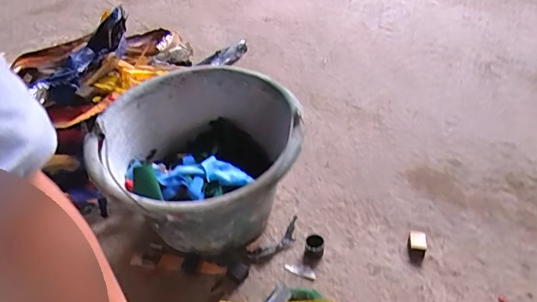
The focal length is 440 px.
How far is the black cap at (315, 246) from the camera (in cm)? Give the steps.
Edges: (314, 234), (314, 259)
Real span: about 3.1 cm
Apparent span = 259 - 234 = 25 px
Distance from the camera = focal length * real span / apparent span = 440 * 3.1 / 25 = 54.6 cm
